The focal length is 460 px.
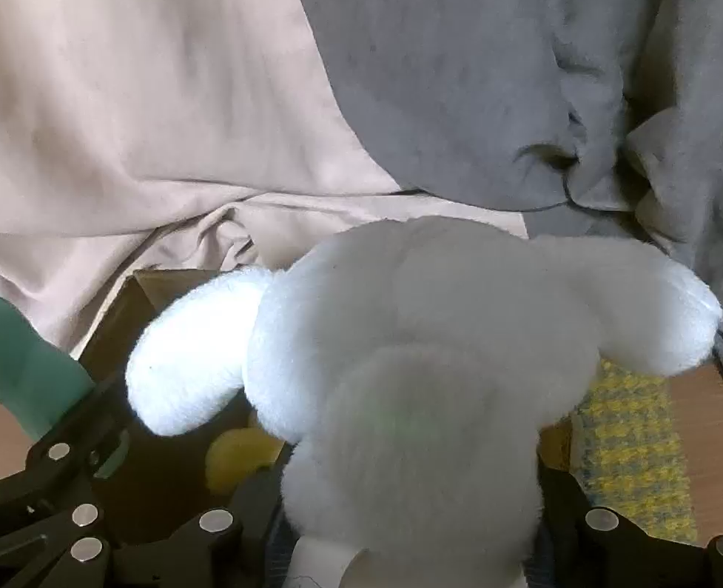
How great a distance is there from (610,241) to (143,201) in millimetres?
398

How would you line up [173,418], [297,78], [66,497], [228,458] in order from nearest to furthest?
[66,497] < [173,418] < [228,458] < [297,78]

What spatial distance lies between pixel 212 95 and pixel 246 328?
10.52 inches

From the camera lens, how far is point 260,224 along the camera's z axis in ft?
1.406

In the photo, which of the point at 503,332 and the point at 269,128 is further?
the point at 269,128

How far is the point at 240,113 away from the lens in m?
0.333

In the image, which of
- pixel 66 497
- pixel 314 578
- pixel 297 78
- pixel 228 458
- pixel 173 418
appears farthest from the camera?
pixel 297 78

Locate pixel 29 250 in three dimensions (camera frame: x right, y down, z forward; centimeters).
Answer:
(-32.7, -4.6, 36.1)

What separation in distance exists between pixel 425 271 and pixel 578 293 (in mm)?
36

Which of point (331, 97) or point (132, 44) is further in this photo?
point (331, 97)

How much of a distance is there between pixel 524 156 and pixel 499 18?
0.373 feet

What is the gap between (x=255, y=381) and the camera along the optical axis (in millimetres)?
96

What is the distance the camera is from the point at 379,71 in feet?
1.027

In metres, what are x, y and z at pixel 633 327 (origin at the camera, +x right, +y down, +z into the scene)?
(0.062, 0.007, 0.091)

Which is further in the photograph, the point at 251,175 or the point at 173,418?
the point at 251,175

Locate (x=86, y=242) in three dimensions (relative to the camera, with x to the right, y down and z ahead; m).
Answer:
(-0.271, -0.053, 0.390)

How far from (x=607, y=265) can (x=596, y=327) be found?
1.6 cm

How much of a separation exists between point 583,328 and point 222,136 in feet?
1.054

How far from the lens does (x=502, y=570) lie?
0.070 metres

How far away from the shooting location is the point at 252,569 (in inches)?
2.64

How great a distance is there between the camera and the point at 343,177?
0.408 m

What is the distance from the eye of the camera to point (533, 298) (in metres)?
0.087

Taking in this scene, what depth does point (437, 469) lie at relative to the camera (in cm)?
6.8
